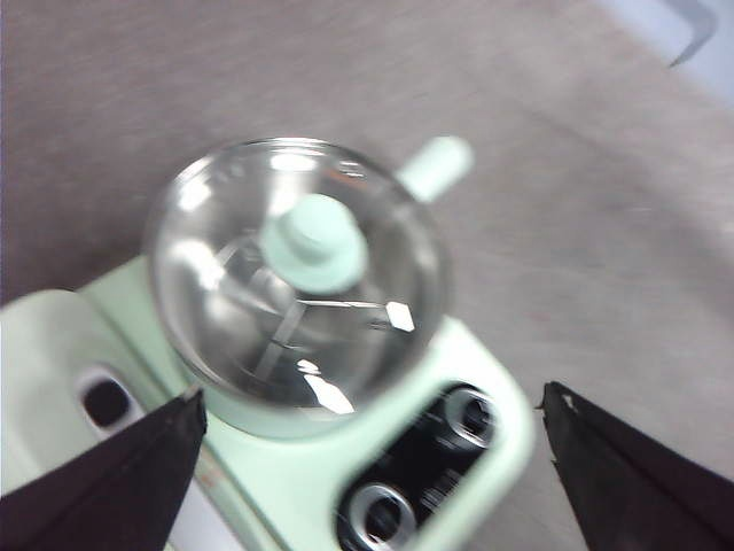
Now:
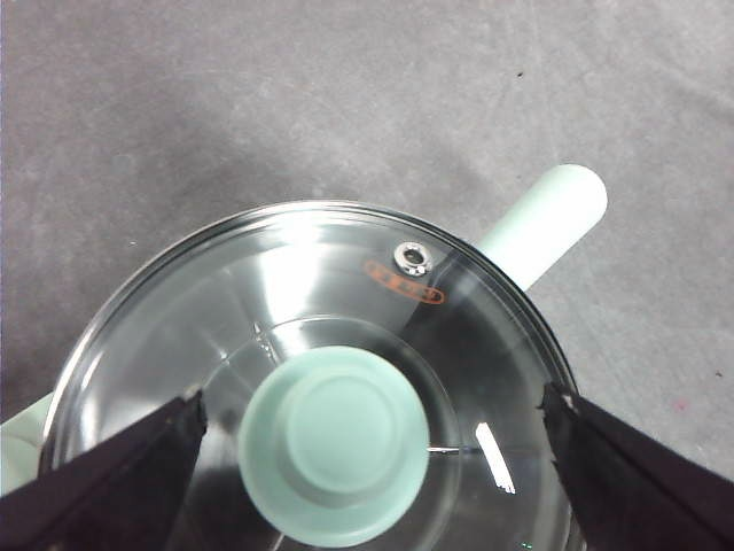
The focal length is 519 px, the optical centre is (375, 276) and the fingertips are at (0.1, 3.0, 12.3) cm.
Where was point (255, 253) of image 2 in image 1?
[258, 165]
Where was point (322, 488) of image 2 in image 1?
[313, 248]
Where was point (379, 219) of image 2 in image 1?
[329, 150]
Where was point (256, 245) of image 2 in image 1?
[262, 159]
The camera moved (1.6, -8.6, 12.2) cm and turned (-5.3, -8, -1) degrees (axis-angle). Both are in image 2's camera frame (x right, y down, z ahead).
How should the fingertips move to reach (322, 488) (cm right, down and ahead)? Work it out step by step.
Match in image 1: (313, 248)
Lens distortion: small
Without the rotation = (313, 248) rotated by (5.3, 8, 1) degrees = (386, 199)
Shift in y = 199 - 488 = -289 px
Pixels from centre = 199 - 276 = -77 px
Depth = (focal length * move down - pixels from centre * move ahead) / shift = (519 * (-8.6) - (-77) * 12.2) / (-289) = (-4463.4 - (-939.4)) / (-289) = -3524 / (-289) = 12.2 cm
Right of the camera = (x - centre x) * depth / focal length = (322 - 375) * 12.2 / 519 = -1.2 cm
Down from the camera = (y - centre y) * depth / focal length = (488 - 276) * 12.2 / 519 = 5.0 cm
From the fingertips = (right, down, depth) - fingertips = (-1.2, 5.0, 12.2) - (0.1, 3.0, 12.3) = (-1.3, 2.0, -0.1) cm
Between the fingers? no
